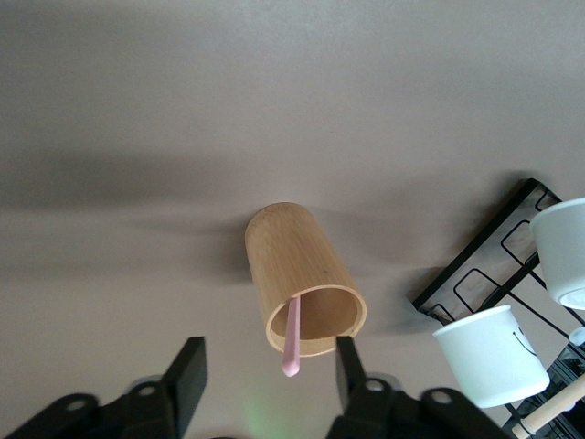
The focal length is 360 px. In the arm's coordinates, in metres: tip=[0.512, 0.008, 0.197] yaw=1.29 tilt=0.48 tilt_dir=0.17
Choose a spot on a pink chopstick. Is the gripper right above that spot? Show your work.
Pink chopstick: at (292, 337)
Where the gripper would land: (231, 176)
Error right in the picture: about 0.015 m
Error up in the picture: about -0.025 m
Picture right, in the arm's axes = (cos(yaw), sin(yaw)) = (cos(1.29), sin(1.29)) = (0.277, 0.961)
Picture up, in the arm's axes = (-sin(yaw), cos(yaw)) = (-0.961, 0.277)
Move = error right * picture right + error up * picture up = 0.015 * (0.277, 0.961) + (-0.025) * (-0.961, 0.277) = (0.028, 0.007) m
New position = tip + move = (0.512, 0.008) + (0.028, 0.007) = (0.540, 0.015) m
Distance to move = sqrt(0.028^2 + 0.007^2) = 0.029 m
Lined up (within 0.02 m)? 0.029 >= 0.02, so no
